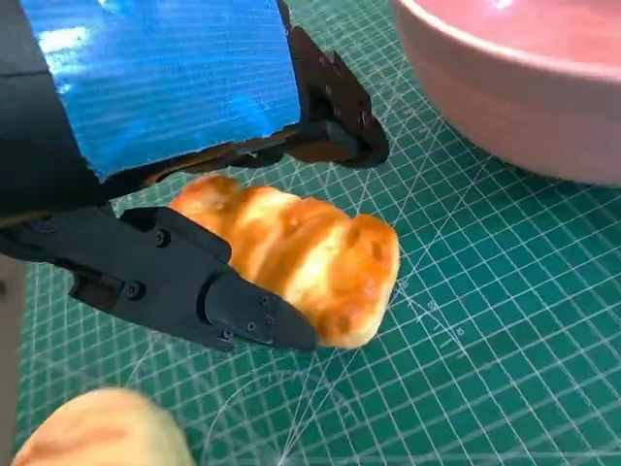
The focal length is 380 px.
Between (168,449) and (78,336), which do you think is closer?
(168,449)

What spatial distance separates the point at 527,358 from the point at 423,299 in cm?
4.7

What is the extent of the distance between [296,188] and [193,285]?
14.0 cm

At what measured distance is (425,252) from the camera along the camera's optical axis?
18.6 centimetres

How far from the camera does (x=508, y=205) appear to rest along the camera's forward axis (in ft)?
0.615

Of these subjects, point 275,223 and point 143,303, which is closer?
point 143,303

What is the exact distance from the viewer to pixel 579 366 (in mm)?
147

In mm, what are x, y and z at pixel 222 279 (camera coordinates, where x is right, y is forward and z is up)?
(-22, 96, -11)

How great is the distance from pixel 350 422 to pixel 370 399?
0.012 m

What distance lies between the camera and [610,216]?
17.3 cm

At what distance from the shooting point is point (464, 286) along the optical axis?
0.173 m

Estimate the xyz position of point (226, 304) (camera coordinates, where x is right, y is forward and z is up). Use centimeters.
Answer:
(-2.1, 9.7, -1.8)

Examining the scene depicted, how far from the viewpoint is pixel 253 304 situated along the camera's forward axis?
10.4 centimetres

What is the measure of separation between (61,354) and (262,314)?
16.2cm

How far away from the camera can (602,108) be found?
0.099 metres

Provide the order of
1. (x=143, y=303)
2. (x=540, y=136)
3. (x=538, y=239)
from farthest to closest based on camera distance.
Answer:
(x=538, y=239) > (x=540, y=136) > (x=143, y=303)

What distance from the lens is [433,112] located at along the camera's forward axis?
22.8 cm

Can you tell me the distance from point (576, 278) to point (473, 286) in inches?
1.69

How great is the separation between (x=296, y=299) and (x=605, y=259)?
0.449ft

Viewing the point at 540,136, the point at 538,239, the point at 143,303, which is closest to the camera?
the point at 143,303

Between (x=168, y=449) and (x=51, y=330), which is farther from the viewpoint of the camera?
(x=51, y=330)

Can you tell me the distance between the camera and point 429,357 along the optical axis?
16.2cm

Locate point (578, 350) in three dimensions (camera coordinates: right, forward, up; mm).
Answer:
(107, 150, -46)
